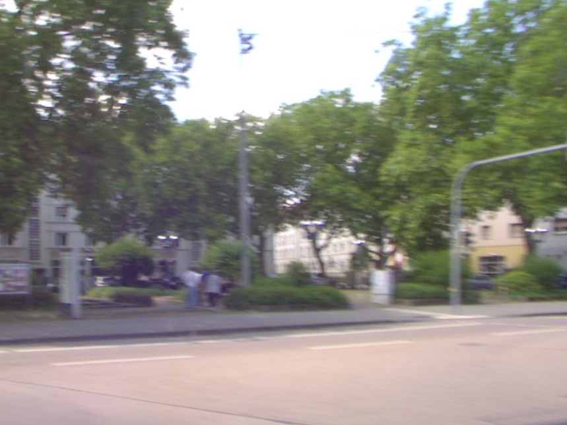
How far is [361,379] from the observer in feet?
32.0

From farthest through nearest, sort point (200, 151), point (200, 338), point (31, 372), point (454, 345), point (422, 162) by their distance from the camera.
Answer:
point (200, 151) → point (422, 162) → point (200, 338) → point (454, 345) → point (31, 372)

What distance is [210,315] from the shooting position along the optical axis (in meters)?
23.3

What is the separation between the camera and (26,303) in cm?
2544

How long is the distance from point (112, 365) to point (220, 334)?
7960 millimetres

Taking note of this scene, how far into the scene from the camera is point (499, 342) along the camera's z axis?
15.7m

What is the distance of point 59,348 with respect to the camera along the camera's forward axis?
13.8 metres

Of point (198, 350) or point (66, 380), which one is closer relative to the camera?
point (66, 380)

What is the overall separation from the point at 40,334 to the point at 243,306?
11.8 metres

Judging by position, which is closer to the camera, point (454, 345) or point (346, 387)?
point (346, 387)

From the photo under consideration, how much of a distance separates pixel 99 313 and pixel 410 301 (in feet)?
47.3

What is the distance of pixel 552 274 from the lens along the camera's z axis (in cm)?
3741

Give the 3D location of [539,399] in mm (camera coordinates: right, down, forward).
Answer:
(2925, 2117, 8203)

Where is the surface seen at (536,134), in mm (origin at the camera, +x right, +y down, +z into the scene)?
(14641, -4295, 43029)

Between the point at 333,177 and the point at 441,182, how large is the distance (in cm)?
884

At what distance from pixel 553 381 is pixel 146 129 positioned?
15989 mm

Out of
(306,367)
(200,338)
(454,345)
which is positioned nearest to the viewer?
(306,367)

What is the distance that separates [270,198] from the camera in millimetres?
70015

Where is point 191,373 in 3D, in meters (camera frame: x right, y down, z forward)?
(-1.43, 2.42, 9.97)

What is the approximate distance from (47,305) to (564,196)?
33466mm

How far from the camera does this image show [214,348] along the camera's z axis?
1426 centimetres

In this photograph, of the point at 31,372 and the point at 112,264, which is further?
the point at 112,264

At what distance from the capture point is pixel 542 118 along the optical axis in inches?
1807
